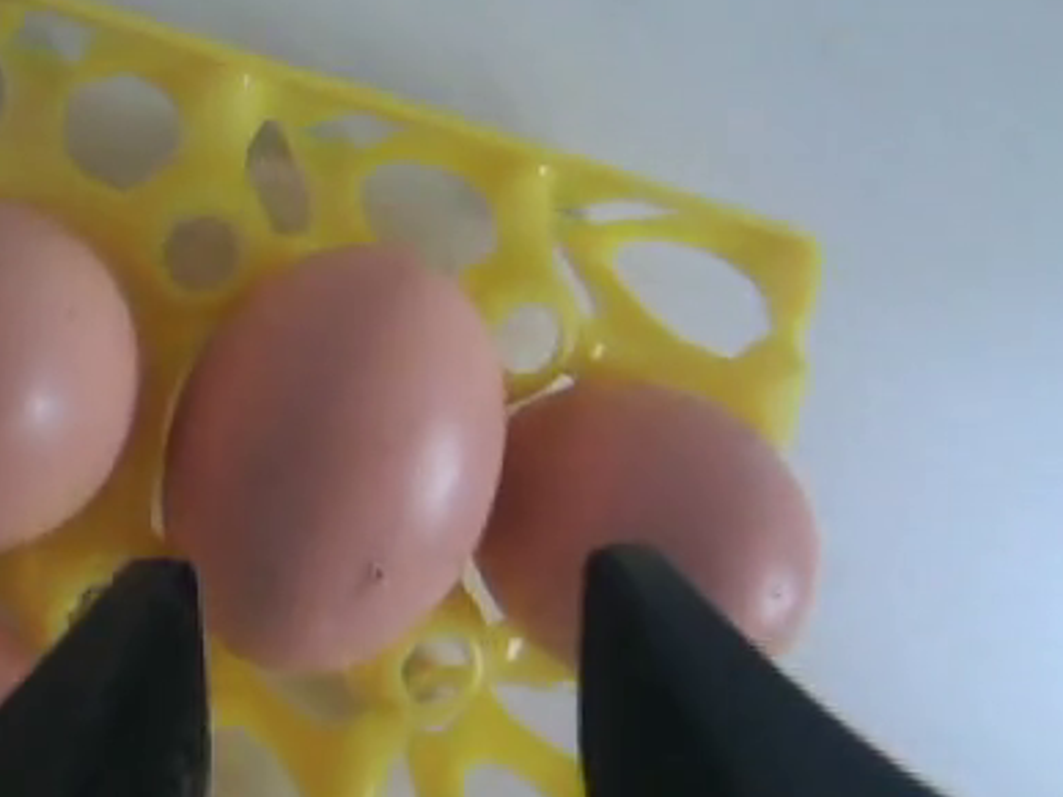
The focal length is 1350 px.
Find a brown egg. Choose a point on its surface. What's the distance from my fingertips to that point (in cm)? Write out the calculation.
Where the fingertips would meet: pixel (390, 657), depth ~ 12.0 cm
Brown egg: pixel (336, 441), depth ~ 14.9 cm
Forward = object depth - fingertip depth = 14.9 - 12.0 = 2.9 cm
Right of the fingertips ~ -0.6 cm
Down from the fingertips ~ -1.6 cm
Straight-line distance = sqrt(forward**2 + right**2 + down**2) = sqrt(2.9**2 + (-0.6)**2 + (-1.6)**2) = 3.4 cm
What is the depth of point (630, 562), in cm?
11.2
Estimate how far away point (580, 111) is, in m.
0.237
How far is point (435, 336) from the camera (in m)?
0.160
